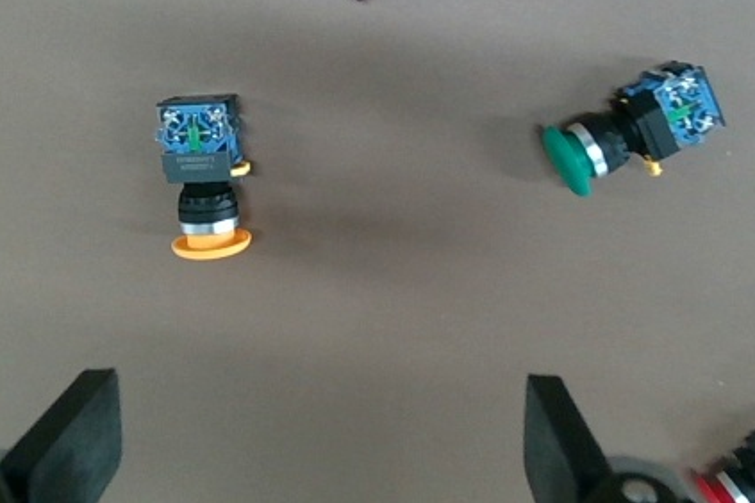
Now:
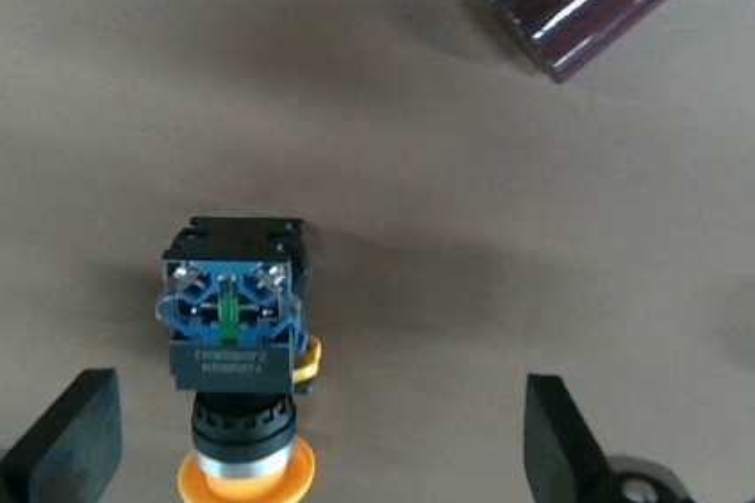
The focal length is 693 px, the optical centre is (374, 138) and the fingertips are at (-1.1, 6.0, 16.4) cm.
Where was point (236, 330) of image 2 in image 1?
[198, 145]
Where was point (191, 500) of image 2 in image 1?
[179, 251]
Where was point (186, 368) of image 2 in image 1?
[172, 168]
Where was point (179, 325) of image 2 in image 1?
[167, 144]
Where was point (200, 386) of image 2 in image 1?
[180, 179]
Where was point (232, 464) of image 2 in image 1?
[200, 225]
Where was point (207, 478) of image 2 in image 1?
[188, 240]
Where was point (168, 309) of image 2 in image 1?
[161, 135]
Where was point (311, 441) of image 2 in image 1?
[252, 233]
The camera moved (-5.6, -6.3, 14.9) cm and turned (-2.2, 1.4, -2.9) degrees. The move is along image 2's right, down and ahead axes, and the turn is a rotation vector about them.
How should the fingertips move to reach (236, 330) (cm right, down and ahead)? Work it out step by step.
Match in image 1: (198, 145)
Lens distortion: small
Without the rotation = (198, 145) rotated by (2.2, -1.4, 2.9) degrees = (180, 109)
Shift in y = 109 - 330 = -221 px
Pixels from centre = 109 - 138 = -29 px
Depth = (focal length * move down - pixels from centre * move ahead) / shift = (693 * (-6.3) - (-29) * 14.9) / (-221) = (-4365.9 - (-432.1)) / (-221) = -3933.8 / (-221) = 17.8 cm
Right of the camera = (x - centre x) * depth / focal length = (236 - 374) * 17.8 / 693 = -3.5 cm
Down from the camera = (y - centre y) * depth / focal length = (330 - 138) * 17.8 / 693 = 4.9 cm
Offset = (right, down, depth) - fingertips = (-3.5, 4.9, 17.8) - (-1.1, 6.0, 16.4) = (-2.4, -1.1, 1.4) cm
Is that point where the fingertips would close? no
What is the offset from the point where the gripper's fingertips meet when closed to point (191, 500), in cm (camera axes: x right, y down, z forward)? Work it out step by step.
Match in image 1: (179, 251)
Lens distortion: small
Without the rotation = (179, 251) rotated by (2.2, -1.4, 2.9) degrees = (157, 214)
Shift in y = 214 - 500 = -286 px
Pixels from centre = 214 - 138 = 76 px
Depth = (focal length * move down - pixels from centre * move ahead) / shift = (693 * (-6.3) - 76 * 14.9) / (-286) = (-4365.9 - 1132.4) / (-286) = -5498.3 / (-286) = 19.2 cm
Right of the camera = (x - centre x) * depth / focal length = (191 - 374) * 19.2 / 693 = -5.1 cm
Down from the camera = (y - centre y) * depth / focal length = (500 - 138) * 19.2 / 693 = 10.0 cm
Offset = (right, down, depth) - fingertips = (-5.1, 10.0, 19.2) - (-1.1, 6.0, 16.4) = (-4.0, 4.0, 2.8) cm
Is that point where the fingertips would close? no
